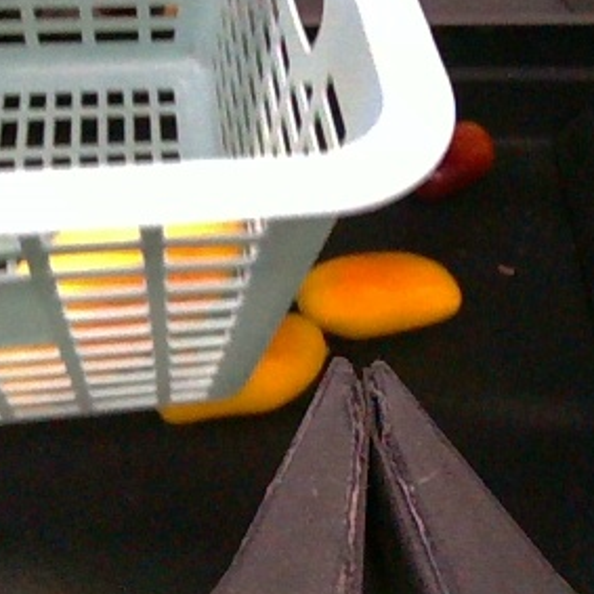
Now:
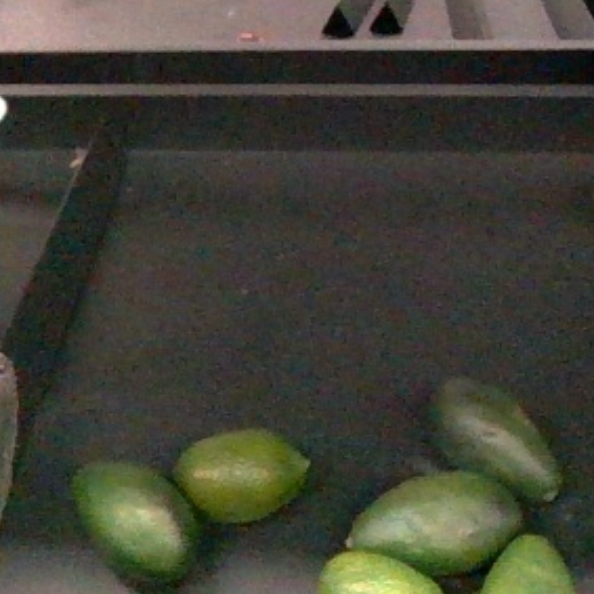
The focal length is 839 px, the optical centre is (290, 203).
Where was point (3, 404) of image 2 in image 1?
on the gripper
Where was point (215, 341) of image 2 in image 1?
hidden
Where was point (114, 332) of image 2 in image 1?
hidden
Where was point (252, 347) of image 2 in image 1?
hidden
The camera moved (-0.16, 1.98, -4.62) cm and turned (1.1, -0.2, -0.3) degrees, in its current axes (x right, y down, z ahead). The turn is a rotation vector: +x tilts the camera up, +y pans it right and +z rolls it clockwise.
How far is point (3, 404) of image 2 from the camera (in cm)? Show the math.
Same point in image 1: it moves with the camera, so can't triangulate
Depth ≈ 9.5 cm
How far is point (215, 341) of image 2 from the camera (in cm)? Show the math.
Same point in image 1: hidden, so can't triangulate
Depth ≈ 68.9 cm
